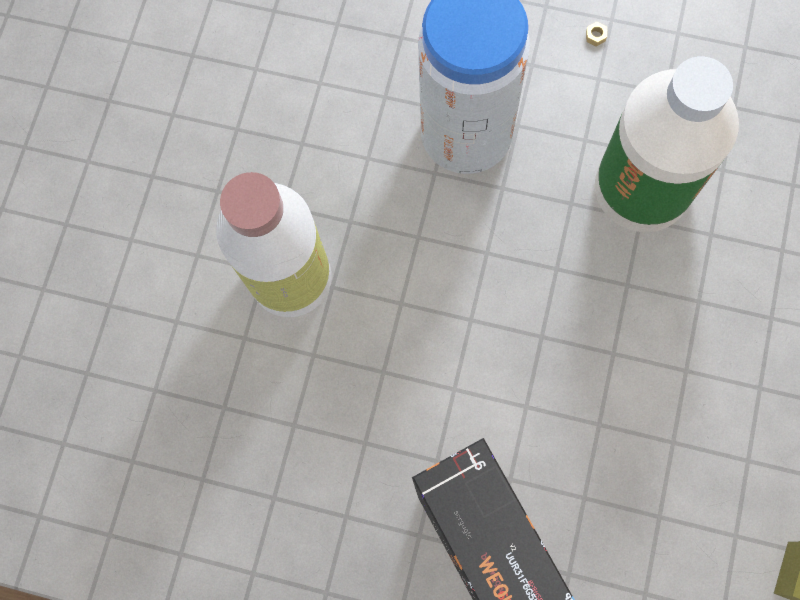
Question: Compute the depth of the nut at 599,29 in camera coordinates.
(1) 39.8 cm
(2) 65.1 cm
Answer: 2

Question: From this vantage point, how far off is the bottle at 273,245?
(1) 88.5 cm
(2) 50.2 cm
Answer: 2

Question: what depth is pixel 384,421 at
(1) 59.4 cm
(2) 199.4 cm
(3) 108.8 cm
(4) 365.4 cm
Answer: 1

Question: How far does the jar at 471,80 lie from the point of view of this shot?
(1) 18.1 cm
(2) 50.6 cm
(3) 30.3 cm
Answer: 2

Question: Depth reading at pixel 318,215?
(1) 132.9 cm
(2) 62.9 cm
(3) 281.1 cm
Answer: 2

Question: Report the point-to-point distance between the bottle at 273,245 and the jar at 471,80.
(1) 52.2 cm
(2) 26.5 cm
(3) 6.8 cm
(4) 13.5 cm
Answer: 4

